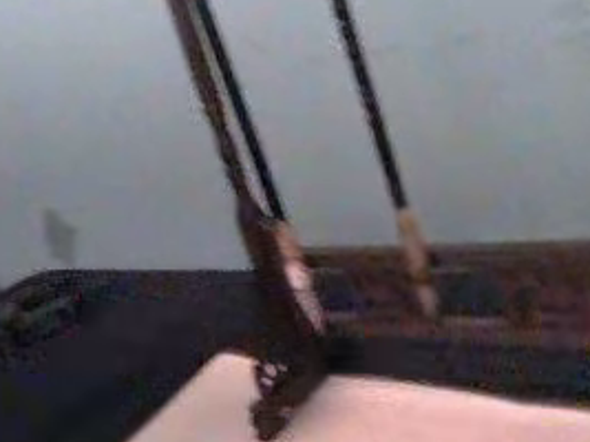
(1) With point column 562, row 144 as zero, what's the depth of point column 151, row 138?
A: 14.1cm B: 22.7cm C: 8.8cm
Solution: B: 22.7cm
(2) Need depth of point column 286, row 277 from the camera.
A: 53.3cm B: 88.3cm
Solution: A: 53.3cm
(3) Quick one: point column 314, row 421 nearer the lens than point column 56, row 29?
A: No B: Yes
Solution: B: Yes
(4) How far from the camera would you say point column 155, row 12 is?
A: 535.2cm B: 142.0cm C: 73.2cm D: 275.7cm
Solution: C: 73.2cm
